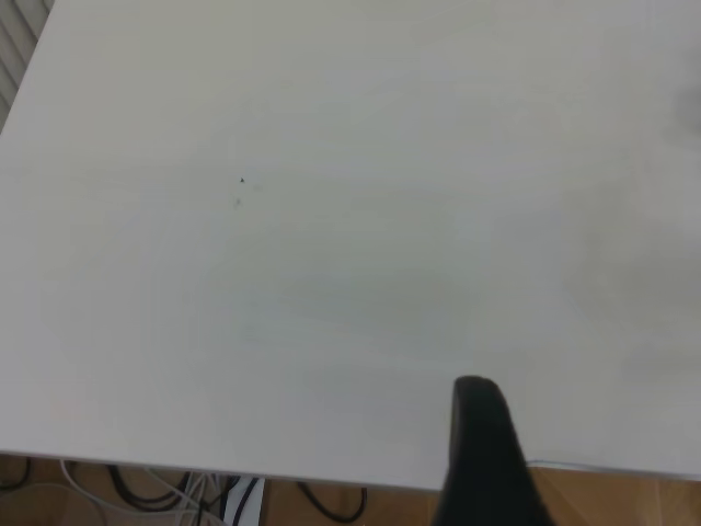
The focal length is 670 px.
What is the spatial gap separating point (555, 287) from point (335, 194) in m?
0.19

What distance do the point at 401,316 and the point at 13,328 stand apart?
301 millimetres

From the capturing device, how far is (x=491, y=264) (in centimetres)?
53.5

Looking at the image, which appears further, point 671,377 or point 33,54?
point 33,54

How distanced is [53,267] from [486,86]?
15.90 inches

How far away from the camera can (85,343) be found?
51.8 centimetres

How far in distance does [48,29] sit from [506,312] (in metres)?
0.52

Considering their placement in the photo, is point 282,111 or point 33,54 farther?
point 33,54

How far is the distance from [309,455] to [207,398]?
0.09 m

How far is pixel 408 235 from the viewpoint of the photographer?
1.800ft

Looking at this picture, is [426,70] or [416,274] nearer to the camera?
[416,274]

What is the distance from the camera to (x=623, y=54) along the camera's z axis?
620mm

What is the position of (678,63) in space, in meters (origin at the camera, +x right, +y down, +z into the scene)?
(0.290, -0.189, 0.613)

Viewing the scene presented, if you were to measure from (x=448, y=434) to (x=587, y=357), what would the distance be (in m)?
0.12

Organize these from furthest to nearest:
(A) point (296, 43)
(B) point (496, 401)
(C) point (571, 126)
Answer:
(A) point (296, 43) > (C) point (571, 126) > (B) point (496, 401)

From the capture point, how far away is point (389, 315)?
20.44 inches

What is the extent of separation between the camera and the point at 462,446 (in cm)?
9.9

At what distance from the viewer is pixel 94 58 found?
25.20 inches

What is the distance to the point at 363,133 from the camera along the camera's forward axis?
59.3 centimetres

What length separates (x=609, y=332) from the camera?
507 millimetres

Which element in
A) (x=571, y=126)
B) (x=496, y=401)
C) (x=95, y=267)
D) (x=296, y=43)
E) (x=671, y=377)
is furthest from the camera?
(x=296, y=43)

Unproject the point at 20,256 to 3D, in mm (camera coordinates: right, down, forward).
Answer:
(-275, -11, 553)

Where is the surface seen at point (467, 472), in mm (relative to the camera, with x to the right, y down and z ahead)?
(15, 28, 92)
